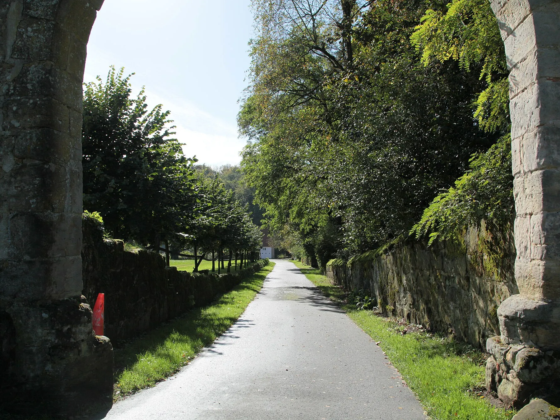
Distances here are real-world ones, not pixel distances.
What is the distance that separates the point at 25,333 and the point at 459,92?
8332mm

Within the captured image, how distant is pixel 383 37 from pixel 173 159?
6269mm

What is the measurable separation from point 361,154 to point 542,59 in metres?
6.61

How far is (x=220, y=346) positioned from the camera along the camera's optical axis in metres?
7.83

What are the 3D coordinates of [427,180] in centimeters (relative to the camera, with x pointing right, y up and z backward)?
(297, 59, -864)

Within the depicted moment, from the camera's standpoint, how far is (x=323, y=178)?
1676cm

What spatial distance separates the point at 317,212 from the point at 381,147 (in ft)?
37.4

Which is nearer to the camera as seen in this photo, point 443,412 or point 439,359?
point 443,412

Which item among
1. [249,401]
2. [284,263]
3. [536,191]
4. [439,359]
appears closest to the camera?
[536,191]

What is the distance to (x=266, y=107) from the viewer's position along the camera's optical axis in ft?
64.5

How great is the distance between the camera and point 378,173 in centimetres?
982

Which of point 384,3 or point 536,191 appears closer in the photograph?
point 536,191

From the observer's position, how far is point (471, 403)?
13.8ft

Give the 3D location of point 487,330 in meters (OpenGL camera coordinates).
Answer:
(2.93, -1.70, -6.03)

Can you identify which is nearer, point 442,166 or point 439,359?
point 439,359

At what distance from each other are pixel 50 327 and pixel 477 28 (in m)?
6.12

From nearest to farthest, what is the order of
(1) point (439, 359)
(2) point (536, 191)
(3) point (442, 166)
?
1. (2) point (536, 191)
2. (1) point (439, 359)
3. (3) point (442, 166)

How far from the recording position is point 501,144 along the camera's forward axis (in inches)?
224

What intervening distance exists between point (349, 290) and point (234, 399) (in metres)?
15.9

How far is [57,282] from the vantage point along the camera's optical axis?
3.97 m

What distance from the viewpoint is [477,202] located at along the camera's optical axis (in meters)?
5.57

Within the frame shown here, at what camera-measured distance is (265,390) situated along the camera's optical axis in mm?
5143

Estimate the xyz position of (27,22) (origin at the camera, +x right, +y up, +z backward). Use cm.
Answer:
(-235, 175, -402)
